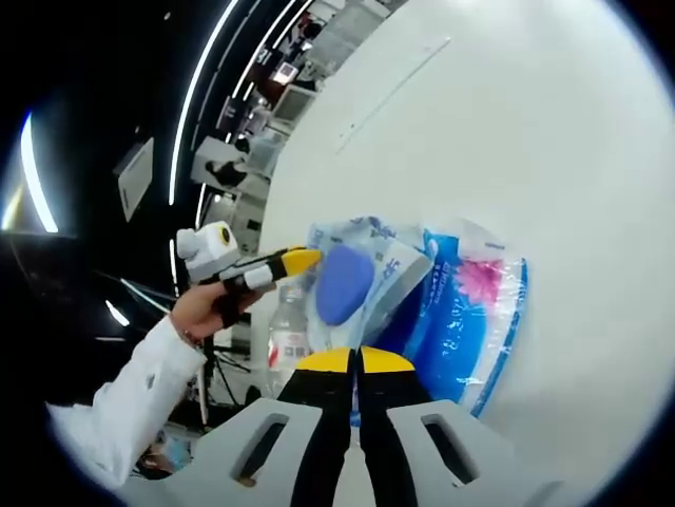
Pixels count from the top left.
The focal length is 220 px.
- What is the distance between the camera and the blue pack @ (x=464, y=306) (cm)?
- 10.9 cm.
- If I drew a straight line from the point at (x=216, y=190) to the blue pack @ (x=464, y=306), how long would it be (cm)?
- 567.2 cm.
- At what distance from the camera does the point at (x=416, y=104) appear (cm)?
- 22.9 cm.
